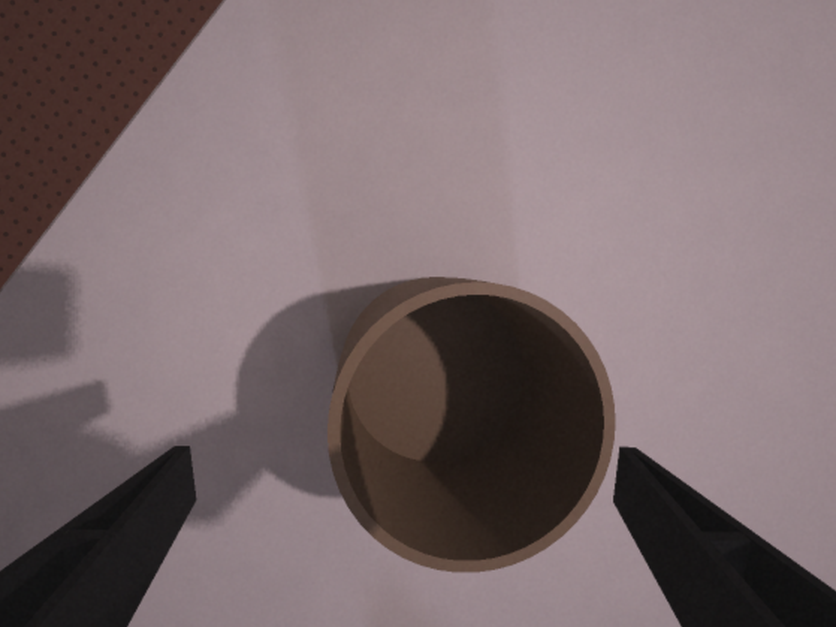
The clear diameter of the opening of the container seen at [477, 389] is 82mm.
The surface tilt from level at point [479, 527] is 90°.
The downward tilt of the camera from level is 80°.
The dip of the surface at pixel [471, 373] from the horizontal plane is 0°.
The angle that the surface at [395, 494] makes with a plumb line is 1°.
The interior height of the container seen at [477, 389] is 69mm.
